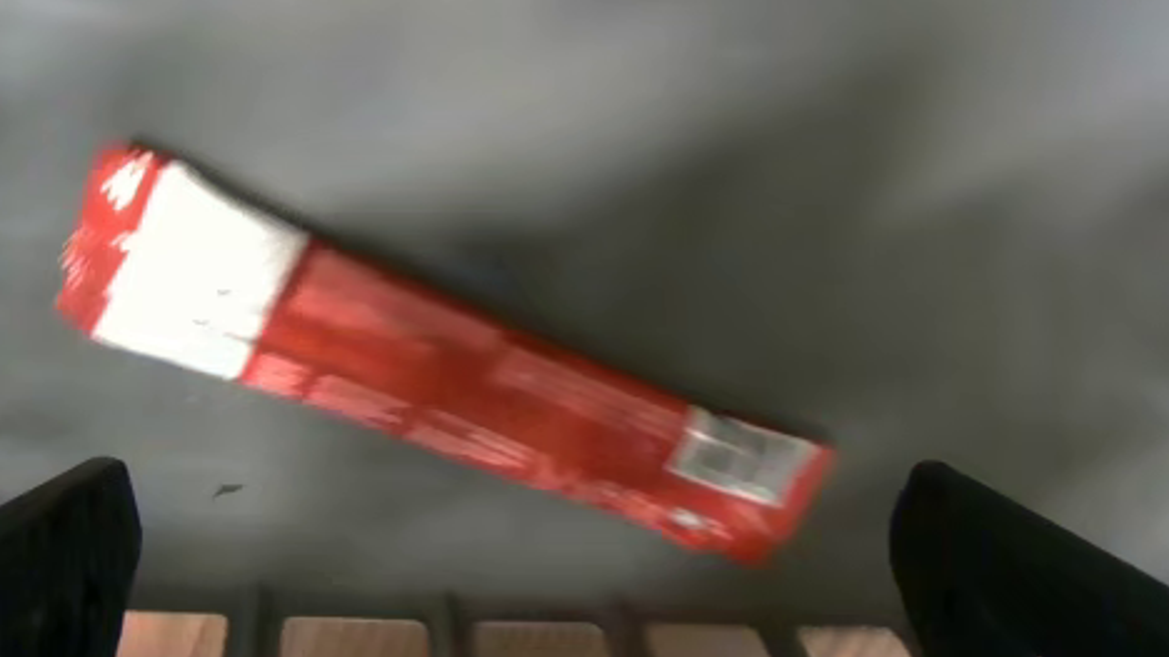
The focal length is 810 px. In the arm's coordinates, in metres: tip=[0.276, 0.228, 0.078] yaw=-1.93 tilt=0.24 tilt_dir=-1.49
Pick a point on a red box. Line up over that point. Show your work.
Red box: at (206, 286)
Spot straight below the gripper: (432, 297)
Gap right in the picture: about -0.040 m
Gap up in the picture: about 0.004 m
Picture right, in the arm's axes = (cos(yaw), sin(yaw)) = (cos(-1.93), sin(-1.93)) = (-0.352, -0.936)
Picture up, in the arm's axes = (-sin(yaw), cos(yaw)) = (0.936, -0.352)
Move = gap right * picture right + gap up * picture up = -0.040 * (-0.352, -0.936) + 0.004 * (0.936, -0.352) = (0.018, 0.036) m
Target = tip + move = (0.276, 0.228) + (0.018, 0.036) = (0.294, 0.264) m
Length of the move = sqrt(0.018^2 + 0.036^2) = 0.040 m
Lined up before the move (within 0.02 m)? 0.040 >= 0.02, so no
